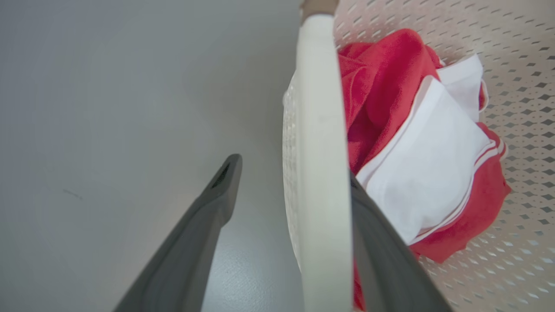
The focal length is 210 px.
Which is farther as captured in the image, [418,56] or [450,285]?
[450,285]

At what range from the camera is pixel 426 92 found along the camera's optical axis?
115 millimetres

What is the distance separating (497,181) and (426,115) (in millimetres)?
112

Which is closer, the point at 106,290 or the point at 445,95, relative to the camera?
the point at 445,95

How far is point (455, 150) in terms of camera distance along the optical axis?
139 millimetres

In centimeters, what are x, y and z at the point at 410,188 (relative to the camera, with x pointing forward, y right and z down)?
(13.5, 8.8, 2.6)

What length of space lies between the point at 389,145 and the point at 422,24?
4.14 inches

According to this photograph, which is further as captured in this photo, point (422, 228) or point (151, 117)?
point (151, 117)

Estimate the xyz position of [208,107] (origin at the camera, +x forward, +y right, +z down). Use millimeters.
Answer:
(194, -62, -38)

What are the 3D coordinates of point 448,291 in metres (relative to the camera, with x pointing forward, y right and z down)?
(0.159, 0.139, 0.115)

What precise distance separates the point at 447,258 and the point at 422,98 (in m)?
0.150

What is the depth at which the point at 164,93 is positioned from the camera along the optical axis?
18.6cm

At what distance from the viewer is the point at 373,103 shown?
12.8 centimetres

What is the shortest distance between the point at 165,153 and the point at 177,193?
37 mm

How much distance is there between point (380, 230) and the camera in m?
0.066

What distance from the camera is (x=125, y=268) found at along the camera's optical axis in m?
0.175

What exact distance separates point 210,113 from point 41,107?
136 mm

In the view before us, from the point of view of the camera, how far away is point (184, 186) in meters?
0.193

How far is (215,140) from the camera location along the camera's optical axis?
19.7cm

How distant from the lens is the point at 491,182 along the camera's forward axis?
16.1 cm

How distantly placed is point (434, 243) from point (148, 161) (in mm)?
247
